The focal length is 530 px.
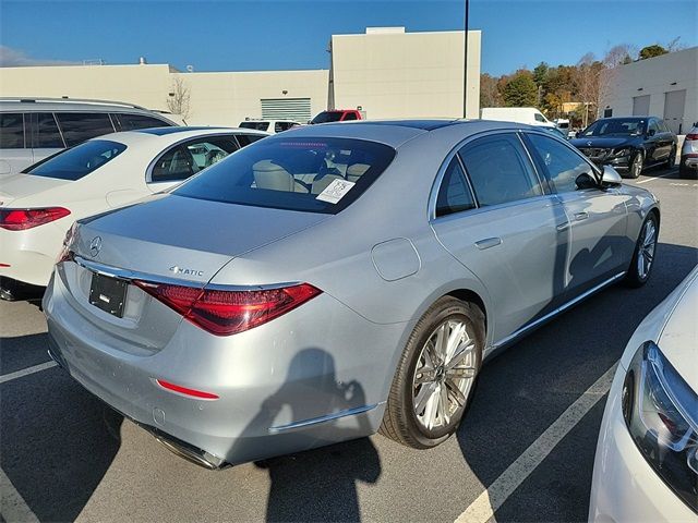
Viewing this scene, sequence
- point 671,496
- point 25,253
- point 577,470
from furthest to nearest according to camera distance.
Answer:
point 25,253 > point 577,470 > point 671,496

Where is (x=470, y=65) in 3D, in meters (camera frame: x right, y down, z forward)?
(8.27, -13.31, 36.22)

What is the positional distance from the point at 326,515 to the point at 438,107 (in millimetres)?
38244

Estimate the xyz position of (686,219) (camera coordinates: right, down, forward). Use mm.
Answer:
(5464, -680, 8625)

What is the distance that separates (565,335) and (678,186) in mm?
10567

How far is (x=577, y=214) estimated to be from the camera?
3768 mm

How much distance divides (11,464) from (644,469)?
2.78 metres

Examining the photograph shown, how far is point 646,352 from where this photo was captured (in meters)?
1.70

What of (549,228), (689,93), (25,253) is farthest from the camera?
(689,93)

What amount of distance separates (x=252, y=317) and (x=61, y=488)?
1.40 meters

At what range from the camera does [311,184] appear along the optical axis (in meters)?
2.79

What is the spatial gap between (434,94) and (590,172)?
117 feet

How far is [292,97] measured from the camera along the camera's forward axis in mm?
40000

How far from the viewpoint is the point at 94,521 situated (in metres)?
2.26

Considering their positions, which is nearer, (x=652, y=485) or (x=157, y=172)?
(x=652, y=485)

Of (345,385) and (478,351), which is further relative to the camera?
(478,351)

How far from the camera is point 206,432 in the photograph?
1972 millimetres

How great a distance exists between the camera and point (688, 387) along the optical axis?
1.47m

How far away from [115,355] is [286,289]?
31.3 inches

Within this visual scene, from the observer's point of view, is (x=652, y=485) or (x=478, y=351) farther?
(x=478, y=351)

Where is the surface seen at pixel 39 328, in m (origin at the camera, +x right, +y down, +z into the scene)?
(-2.53, 0.55, 4.35)

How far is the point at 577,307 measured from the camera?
4.65m

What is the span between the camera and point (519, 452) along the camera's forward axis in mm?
2693
